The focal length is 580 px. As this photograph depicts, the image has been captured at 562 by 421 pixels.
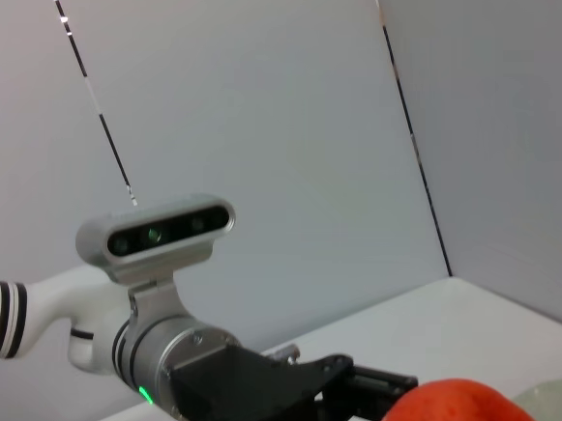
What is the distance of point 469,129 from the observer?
0.704 m

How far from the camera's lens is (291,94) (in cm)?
80.5

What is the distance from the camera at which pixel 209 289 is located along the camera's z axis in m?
0.830

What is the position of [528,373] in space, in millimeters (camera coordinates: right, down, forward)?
(251, 165, 595)

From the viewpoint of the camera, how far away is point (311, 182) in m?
0.830

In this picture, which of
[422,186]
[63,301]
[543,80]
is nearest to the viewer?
[63,301]

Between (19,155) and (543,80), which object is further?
(19,155)

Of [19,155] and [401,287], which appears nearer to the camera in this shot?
[19,155]

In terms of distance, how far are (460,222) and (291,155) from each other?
25.1 cm

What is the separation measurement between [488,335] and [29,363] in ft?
1.929

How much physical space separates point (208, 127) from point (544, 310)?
0.480 meters

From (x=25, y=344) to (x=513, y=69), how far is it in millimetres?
511

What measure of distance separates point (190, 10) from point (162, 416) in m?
0.522

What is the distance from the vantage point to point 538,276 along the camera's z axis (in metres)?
0.678

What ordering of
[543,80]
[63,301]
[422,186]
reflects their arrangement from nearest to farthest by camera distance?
[63,301] < [543,80] < [422,186]

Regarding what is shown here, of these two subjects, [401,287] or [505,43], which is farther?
[401,287]

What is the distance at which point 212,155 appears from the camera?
800 mm

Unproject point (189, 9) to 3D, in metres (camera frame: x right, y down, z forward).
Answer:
(-0.119, -0.262, 0.767)

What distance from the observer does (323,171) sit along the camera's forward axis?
830 mm

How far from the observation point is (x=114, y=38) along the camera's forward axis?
0.757 metres

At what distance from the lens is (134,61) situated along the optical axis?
0.765 metres

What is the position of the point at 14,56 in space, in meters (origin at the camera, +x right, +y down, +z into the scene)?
(-0.331, -0.191, 0.740)

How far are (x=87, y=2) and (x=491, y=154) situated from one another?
0.529 meters
